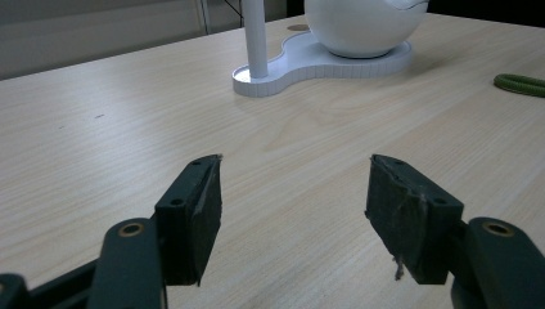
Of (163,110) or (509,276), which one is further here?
(163,110)

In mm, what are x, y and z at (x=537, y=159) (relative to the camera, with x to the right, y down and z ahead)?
(181, 3, 187)

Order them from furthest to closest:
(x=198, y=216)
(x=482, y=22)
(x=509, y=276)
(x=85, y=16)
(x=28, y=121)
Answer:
(x=85, y=16), (x=482, y=22), (x=28, y=121), (x=198, y=216), (x=509, y=276)

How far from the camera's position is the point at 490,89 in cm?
27.9

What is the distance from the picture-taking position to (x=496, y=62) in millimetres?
336

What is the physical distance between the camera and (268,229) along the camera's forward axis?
14.9 cm

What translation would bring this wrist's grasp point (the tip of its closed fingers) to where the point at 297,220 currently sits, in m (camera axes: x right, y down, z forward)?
(0.004, 0.030, 0.040)

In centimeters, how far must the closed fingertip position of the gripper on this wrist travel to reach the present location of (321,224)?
5.2

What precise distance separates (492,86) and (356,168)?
0.209 metres

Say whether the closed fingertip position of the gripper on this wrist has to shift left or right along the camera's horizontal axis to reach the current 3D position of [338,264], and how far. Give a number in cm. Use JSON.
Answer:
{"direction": "right", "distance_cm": 2.1}

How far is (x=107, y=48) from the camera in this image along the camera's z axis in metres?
1.301

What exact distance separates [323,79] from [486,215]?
0.208 metres

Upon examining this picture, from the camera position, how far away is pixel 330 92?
287mm

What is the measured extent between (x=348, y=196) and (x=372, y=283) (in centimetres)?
5.5

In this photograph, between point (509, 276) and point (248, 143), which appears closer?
point (509, 276)

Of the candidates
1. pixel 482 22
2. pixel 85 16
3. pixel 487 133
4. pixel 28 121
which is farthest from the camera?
pixel 85 16

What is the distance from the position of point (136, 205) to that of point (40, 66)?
57.46 inches

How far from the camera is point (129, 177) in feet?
0.634

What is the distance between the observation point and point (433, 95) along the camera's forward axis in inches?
10.73

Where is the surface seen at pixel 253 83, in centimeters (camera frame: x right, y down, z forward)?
(-1.7, -7.1, 28.0)

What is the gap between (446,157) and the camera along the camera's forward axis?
0.193 meters

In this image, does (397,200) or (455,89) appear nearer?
(397,200)

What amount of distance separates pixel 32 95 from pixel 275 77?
11.51 inches

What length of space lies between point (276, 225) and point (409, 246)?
8.4 cm

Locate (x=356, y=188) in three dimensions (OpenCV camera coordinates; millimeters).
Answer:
(53, 21, 172)

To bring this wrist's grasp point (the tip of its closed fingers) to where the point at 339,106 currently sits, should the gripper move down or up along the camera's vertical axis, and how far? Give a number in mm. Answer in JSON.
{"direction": "up", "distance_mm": 52}

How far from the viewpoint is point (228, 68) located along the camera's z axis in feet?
1.195
